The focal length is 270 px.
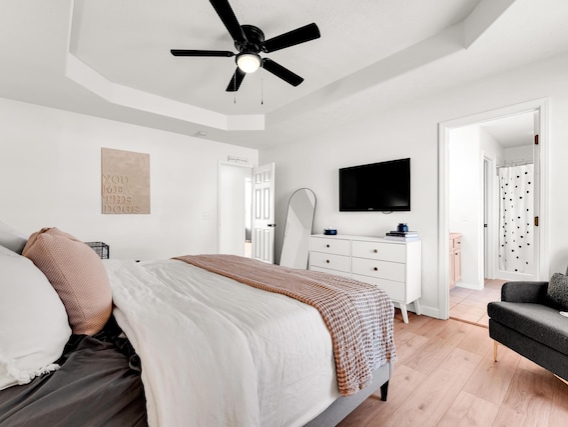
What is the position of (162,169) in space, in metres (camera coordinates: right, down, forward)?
(-1.86, -0.67, 4.09)

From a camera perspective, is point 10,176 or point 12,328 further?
point 10,176

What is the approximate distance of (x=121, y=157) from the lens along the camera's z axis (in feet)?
12.1

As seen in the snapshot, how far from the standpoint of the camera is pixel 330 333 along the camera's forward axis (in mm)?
1219

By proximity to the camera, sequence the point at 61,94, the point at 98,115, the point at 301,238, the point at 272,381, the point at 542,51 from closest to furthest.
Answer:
the point at 272,381
the point at 542,51
the point at 61,94
the point at 98,115
the point at 301,238

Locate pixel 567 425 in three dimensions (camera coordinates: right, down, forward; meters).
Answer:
(1.54, 1.15, 1.49)

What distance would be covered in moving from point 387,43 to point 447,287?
98.0 inches

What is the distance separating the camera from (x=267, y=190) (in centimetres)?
487

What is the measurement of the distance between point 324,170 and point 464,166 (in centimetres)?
216

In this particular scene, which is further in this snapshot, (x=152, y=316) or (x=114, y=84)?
(x=114, y=84)

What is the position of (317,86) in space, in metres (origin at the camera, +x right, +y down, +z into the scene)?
(0.40, -1.49, 3.19)

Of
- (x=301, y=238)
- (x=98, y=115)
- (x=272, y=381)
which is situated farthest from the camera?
(x=301, y=238)

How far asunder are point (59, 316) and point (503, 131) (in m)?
5.53

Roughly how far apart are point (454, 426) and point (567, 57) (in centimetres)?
290

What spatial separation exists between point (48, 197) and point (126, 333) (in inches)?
128

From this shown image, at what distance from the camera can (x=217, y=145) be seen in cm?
472

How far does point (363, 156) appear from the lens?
144 inches

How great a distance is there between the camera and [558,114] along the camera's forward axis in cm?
227

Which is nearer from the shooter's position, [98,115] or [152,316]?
[152,316]

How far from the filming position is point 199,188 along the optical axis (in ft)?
14.8

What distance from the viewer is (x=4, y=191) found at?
9.69 feet

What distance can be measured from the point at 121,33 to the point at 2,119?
194cm

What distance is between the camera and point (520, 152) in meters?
4.95
